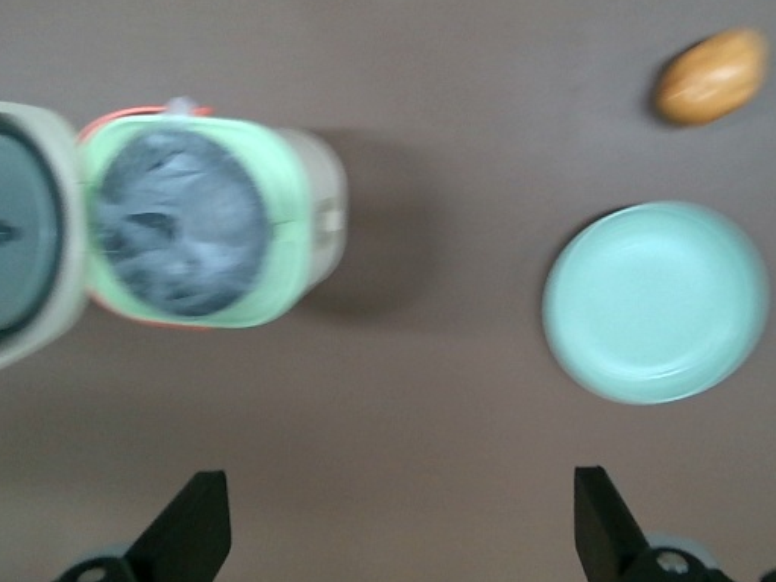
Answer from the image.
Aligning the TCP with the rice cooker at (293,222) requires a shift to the left.
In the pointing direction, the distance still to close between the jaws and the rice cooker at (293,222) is 292 mm.
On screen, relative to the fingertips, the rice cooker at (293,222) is higher.
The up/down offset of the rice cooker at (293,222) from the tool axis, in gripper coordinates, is 45 mm up.
